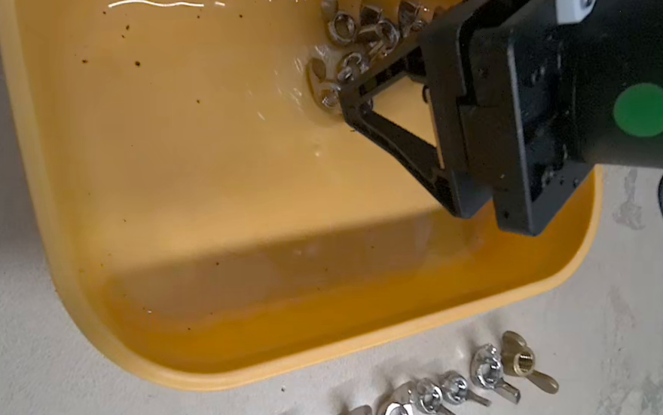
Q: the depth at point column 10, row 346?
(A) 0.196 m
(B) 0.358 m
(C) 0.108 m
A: A
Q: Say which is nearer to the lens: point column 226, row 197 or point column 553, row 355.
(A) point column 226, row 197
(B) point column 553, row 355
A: A
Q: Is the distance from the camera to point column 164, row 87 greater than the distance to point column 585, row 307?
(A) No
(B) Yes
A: A
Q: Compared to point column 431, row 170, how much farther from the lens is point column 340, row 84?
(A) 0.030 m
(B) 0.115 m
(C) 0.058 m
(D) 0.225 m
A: C
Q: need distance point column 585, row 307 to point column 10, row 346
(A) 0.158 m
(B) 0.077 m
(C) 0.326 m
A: C
